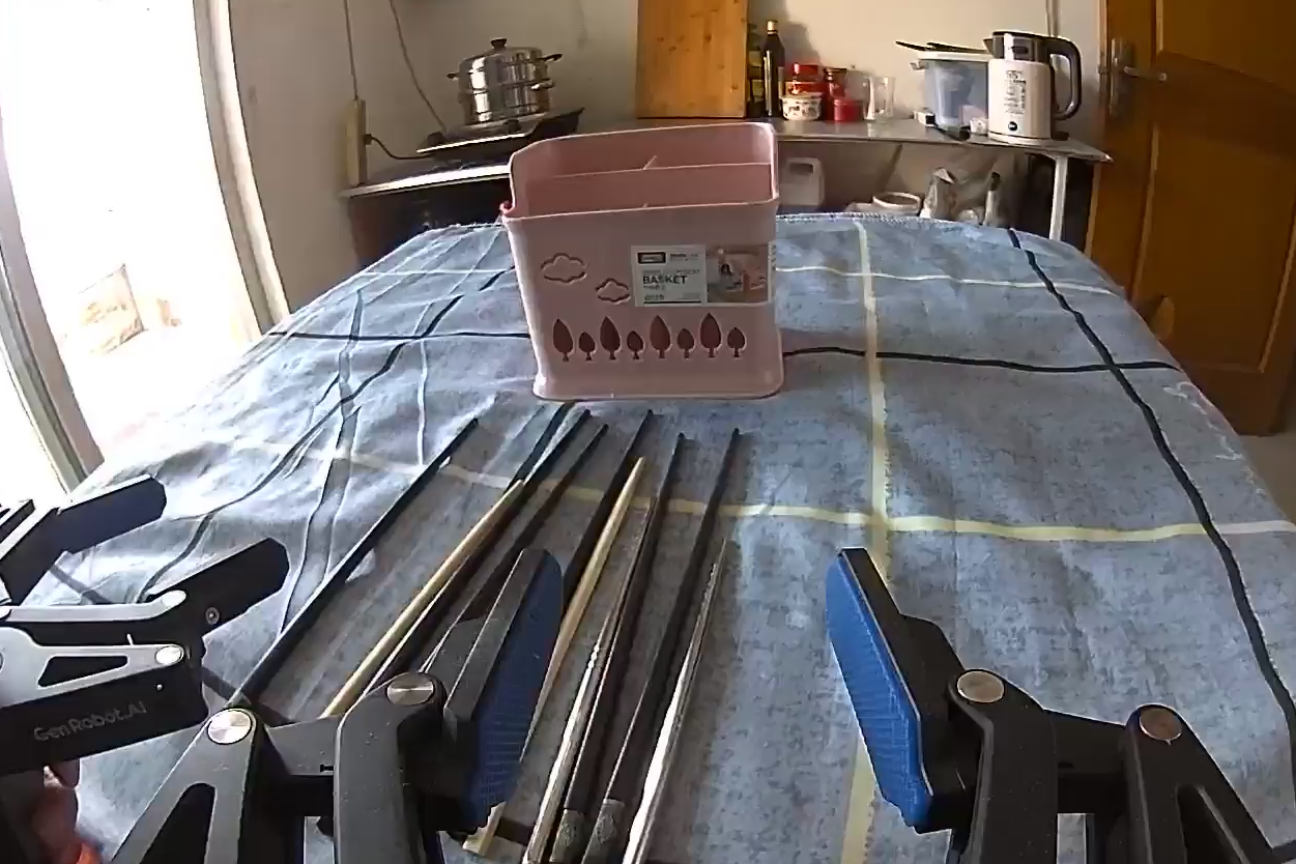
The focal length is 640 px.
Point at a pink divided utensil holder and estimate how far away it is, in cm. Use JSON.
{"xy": [638, 235], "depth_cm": 31.6}
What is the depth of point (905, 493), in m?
0.265
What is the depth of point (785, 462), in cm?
29.4
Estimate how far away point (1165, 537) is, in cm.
21.6
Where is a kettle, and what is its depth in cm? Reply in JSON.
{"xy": [1024, 109], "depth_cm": 105.0}
